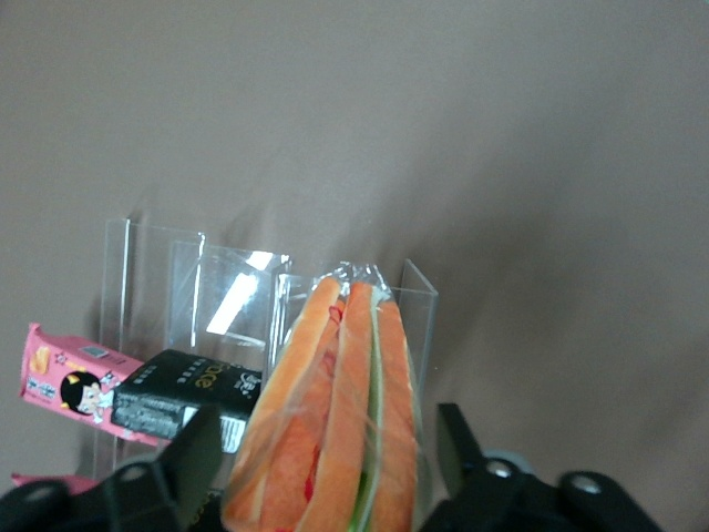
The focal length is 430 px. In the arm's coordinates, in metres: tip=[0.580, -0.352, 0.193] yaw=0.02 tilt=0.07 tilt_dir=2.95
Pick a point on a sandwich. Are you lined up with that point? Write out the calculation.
Sandwich: at (343, 421)
Spot straight below the gripper: (332, 413)
Error right in the picture ≈ 0.007 m
Error up in the picture ≈ 0.008 m
Picture right, in the arm's axes = (cos(yaw), sin(yaw)) = (cos(0.02), sin(0.02)) = (1.000, 0.020)
Picture up, in the arm's axes = (-sin(yaw), cos(yaw)) = (-0.020, 1.000)
Move = error right × picture right + error up × picture up = 0.007 × (1.000, 0.020) + 0.008 × (-0.020, 1.000) = (0.007, 0.008) m
Goal = tip + move = (0.580, -0.352) + (0.007, 0.008) = (0.587, -0.344) m
Length of the move = √(0.007² + 0.008²) = 0.011 m
Lined up (within 0.02 m)? 0.011 < 0.02, so yes
